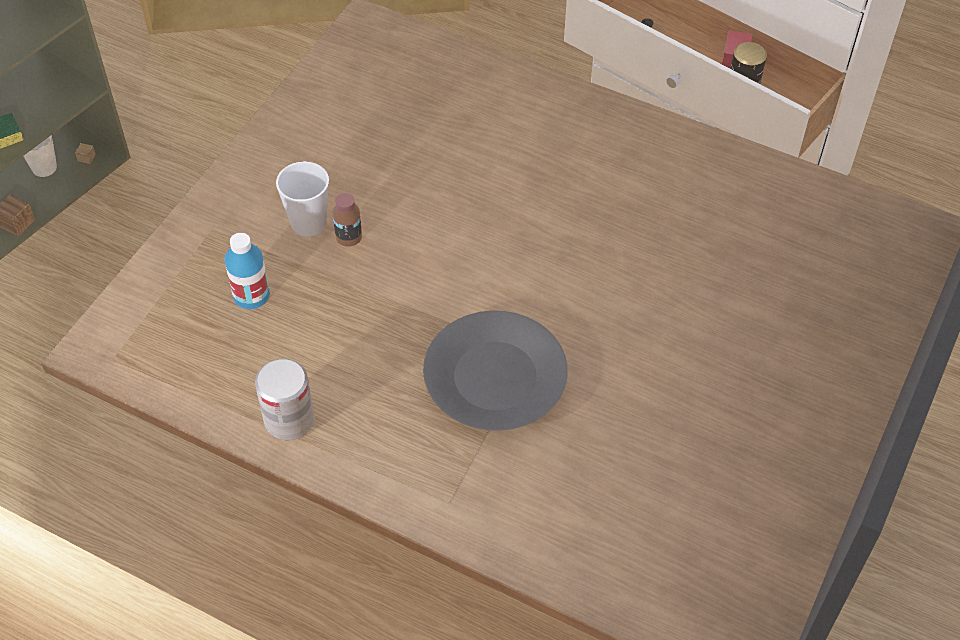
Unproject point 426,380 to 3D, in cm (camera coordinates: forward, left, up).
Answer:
(205.3, 7.9, -9.0)

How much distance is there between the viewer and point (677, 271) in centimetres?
220.3

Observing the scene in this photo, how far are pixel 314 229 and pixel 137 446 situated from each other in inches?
30.48

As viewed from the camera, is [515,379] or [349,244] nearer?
[515,379]

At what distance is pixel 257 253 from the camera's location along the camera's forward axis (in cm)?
208.8

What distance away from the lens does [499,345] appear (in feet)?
6.927

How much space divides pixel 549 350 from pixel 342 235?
0.389 metres

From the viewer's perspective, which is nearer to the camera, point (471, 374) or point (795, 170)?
point (471, 374)

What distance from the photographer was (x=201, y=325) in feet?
7.008

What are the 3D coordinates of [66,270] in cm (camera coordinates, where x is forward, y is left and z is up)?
(300.8, 89.7, 10.7)

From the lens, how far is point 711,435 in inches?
79.73

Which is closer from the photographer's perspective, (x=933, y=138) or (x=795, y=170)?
(x=795, y=170)

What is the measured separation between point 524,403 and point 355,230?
406 mm

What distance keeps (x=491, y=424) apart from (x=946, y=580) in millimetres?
1082

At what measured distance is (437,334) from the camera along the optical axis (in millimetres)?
2101

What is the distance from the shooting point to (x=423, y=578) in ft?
8.481

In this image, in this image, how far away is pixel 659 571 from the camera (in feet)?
6.225
